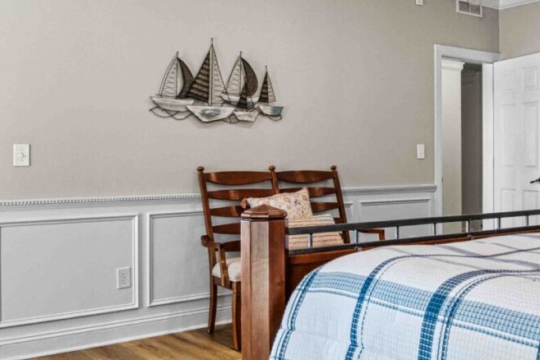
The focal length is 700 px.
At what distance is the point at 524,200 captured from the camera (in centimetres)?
534

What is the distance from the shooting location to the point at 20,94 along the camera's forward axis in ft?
12.4

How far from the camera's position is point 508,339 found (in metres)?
1.37

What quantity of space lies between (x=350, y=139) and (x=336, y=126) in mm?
150

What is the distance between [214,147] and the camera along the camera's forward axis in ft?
14.4

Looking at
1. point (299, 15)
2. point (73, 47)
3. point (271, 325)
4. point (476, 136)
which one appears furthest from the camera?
point (476, 136)

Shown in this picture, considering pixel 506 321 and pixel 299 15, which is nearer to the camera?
pixel 506 321

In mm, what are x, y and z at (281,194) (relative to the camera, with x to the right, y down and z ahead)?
(84, 81, 4264)

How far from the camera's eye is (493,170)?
222 inches

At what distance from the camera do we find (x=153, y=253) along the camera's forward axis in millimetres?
4214

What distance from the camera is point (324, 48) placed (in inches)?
188

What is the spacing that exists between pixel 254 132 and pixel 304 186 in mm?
486

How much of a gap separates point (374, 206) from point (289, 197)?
1063 mm

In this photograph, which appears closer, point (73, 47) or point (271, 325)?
point (271, 325)

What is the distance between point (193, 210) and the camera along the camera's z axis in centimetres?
433

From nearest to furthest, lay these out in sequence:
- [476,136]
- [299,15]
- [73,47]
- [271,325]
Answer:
1. [271,325]
2. [73,47]
3. [299,15]
4. [476,136]

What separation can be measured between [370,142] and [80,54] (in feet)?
6.84

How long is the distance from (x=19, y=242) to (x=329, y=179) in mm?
1923

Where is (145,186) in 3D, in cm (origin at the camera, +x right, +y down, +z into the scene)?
(-69, 3, 417)

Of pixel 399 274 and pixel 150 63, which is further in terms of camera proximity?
pixel 150 63

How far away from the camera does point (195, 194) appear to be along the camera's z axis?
433cm

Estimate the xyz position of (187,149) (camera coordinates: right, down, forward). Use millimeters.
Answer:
(-469, -191, 4296)

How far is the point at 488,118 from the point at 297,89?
1.95 m
